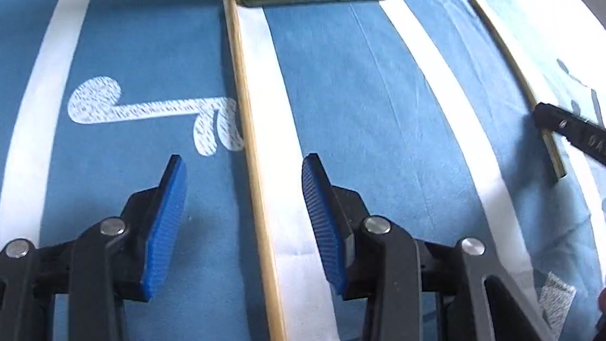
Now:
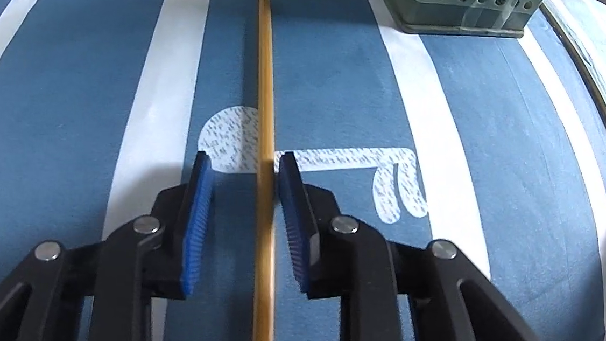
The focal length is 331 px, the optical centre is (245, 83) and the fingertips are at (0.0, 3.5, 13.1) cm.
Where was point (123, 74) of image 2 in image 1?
[23, 64]
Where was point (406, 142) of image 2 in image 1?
[229, 93]
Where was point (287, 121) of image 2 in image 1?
[133, 84]
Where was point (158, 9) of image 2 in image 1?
[51, 13]
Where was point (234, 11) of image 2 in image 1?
[108, 7]
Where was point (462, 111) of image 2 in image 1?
[294, 66]
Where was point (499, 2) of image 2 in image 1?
out of view
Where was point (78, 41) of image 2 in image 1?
out of view
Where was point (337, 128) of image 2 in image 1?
[172, 86]
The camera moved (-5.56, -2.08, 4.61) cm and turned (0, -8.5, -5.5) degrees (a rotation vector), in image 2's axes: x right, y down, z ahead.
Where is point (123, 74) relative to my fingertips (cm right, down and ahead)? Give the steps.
Match in image 1: (23, 64)
Lens distortion: too large to triangulate
Depth by eye ≈ 15.9 cm
Right of the camera ≈ -6.1 cm
Down from the camera ≈ -0.5 cm
Offset = (right, down, depth) - fingertips = (-6.1, -0.5, 15.9) - (0.0, 3.5, 13.1) = (-6.1, -4.0, 2.8) cm
Between the fingers? no
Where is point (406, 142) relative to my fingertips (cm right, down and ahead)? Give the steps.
Match in image 1: (229, 93)
Lens distortion: too large to triangulate
Depth by eye ≈ 13.7 cm
Right of the camera ≈ 7.4 cm
Down from the camera ≈ 2.7 cm
Offset = (right, down, depth) - fingertips = (7.4, 2.7, 13.7) - (0.0, 3.5, 13.1) = (7.4, -0.8, 0.6) cm
Between the fingers? no
